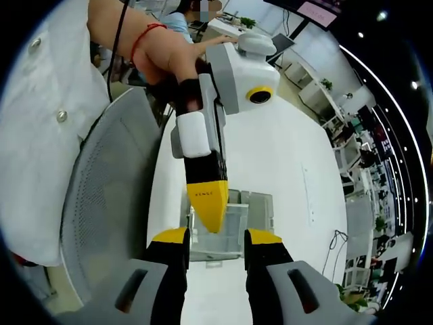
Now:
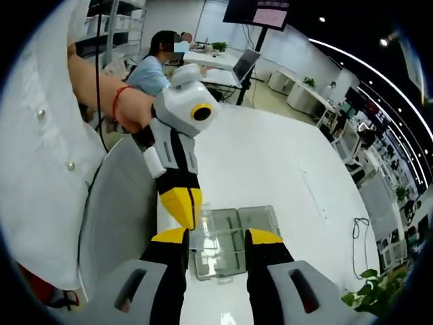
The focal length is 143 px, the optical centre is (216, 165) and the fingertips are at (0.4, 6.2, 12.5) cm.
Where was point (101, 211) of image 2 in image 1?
[93, 172]
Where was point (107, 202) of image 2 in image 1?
[101, 161]
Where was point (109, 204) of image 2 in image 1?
[103, 164]
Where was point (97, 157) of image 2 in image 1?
[99, 105]
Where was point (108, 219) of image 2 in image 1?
[99, 181]
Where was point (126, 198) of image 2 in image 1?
[123, 156]
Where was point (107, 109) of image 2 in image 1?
[123, 46]
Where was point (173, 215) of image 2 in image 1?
[199, 210]
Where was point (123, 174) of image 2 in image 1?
[125, 129]
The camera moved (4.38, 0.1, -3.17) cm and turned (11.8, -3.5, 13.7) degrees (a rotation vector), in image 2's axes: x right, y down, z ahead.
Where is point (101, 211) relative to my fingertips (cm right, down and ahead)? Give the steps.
Same point in image 1: (93, 172)
Lens distortion: too large to triangulate
Depth by eye ≈ 19.3 cm
Right of the camera ≈ -21.5 cm
Down from the camera ≈ 8.6 cm
From the fingertips = (right, down, depth) − fingertips = (-21.5, 8.6, 19.3) − (0.4, 6.2, 12.5) = (-21.9, 2.4, 6.8) cm
Would the fingertips close on that exact spot? no
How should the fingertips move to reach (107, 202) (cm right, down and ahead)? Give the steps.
Same point in image 1: (101, 161)
Lens distortion: too large to triangulate
Depth by eye ≈ 21.5 cm
Right of the camera ≈ -21.4 cm
Down from the camera ≈ 7.3 cm
From the fingertips = (right, down, depth) − fingertips = (-21.4, 7.3, 21.5) − (0.4, 6.2, 12.5) = (-21.8, 1.1, 9.0) cm
Would the fingertips close on that exact spot? no
